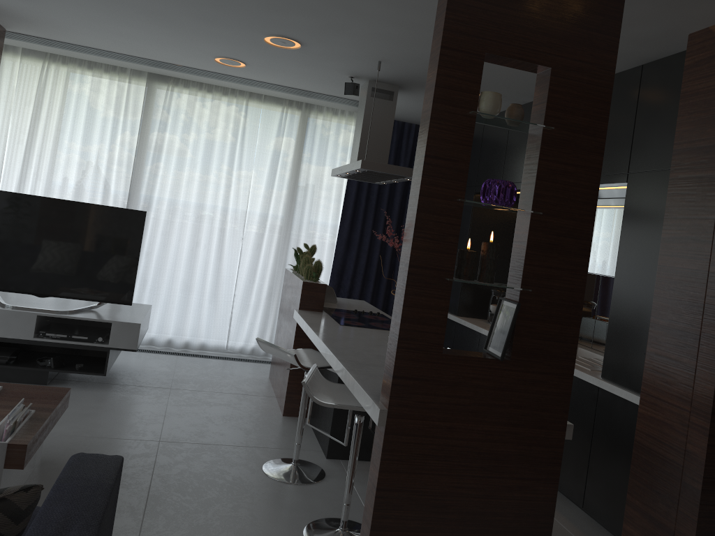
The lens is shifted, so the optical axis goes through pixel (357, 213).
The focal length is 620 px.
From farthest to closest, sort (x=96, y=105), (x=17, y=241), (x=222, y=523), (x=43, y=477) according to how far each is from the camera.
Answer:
(x=96, y=105) → (x=17, y=241) → (x=43, y=477) → (x=222, y=523)

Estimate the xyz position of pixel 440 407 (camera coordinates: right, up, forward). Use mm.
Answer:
(304, -708, 2248)

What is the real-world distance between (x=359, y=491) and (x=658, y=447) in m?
1.50

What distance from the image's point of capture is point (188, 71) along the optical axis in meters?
5.44

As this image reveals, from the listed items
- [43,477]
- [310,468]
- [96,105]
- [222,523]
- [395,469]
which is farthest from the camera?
[96,105]

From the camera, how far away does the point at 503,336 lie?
2334 mm

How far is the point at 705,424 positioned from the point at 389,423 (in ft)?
4.49

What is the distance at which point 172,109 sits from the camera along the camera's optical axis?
19.3 ft

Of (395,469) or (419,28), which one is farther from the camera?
(419,28)

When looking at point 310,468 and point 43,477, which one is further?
point 310,468

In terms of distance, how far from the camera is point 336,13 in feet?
11.2

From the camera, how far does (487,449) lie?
229 cm

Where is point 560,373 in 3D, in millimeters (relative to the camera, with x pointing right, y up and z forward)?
(777, -613, 2362)

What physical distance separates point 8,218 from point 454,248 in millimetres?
3495

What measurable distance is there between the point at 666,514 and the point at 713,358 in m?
0.72

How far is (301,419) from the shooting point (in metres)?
3.43

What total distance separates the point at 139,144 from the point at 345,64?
2417mm

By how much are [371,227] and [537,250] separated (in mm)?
3948

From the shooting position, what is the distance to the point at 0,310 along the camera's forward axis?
415 centimetres

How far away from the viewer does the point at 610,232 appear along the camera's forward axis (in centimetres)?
431

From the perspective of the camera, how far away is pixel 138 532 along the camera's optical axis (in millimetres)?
2571

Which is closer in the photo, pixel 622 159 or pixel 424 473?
pixel 424 473

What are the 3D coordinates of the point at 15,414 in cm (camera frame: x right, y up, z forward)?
(-145, -85, 261)
